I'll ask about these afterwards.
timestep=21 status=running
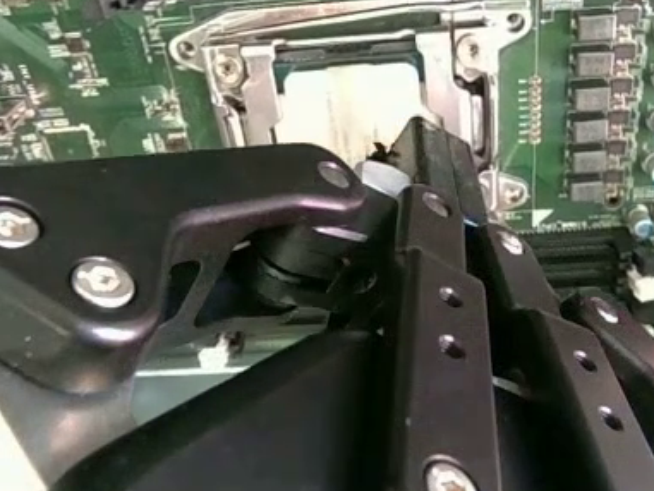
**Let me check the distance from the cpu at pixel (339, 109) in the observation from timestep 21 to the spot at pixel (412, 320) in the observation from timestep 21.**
12 centimetres

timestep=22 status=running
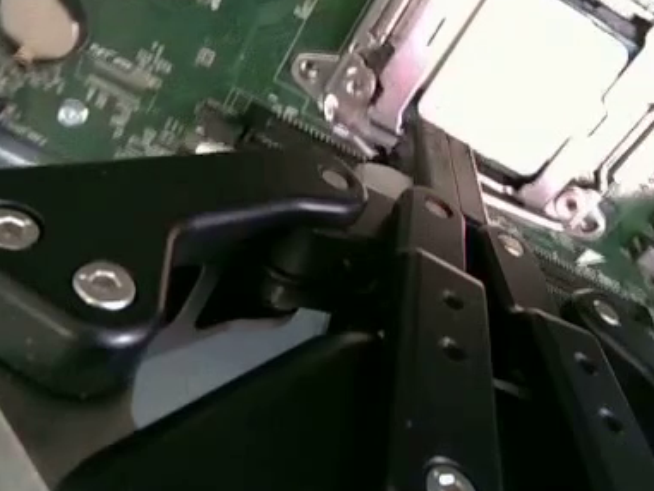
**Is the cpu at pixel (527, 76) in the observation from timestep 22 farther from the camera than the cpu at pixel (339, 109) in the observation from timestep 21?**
No

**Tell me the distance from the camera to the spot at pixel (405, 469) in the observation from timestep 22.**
6 centimetres

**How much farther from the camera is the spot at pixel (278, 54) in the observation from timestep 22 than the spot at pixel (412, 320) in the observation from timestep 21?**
9 centimetres

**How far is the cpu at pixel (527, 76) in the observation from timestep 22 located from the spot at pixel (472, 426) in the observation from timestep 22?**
12 centimetres

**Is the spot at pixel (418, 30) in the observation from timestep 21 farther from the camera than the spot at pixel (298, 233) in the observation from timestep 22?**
Yes

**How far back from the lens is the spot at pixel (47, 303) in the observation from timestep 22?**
7 centimetres

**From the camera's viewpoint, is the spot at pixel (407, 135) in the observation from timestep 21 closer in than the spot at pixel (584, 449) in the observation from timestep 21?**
No

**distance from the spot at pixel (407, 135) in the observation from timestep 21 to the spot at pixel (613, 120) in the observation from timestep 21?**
8 centimetres

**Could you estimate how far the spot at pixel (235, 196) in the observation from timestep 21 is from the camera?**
10 centimetres

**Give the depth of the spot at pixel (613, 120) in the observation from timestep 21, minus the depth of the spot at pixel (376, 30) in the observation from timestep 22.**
3 centimetres

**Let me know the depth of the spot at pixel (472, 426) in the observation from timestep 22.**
7 centimetres

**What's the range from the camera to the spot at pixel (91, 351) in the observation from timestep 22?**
7 centimetres

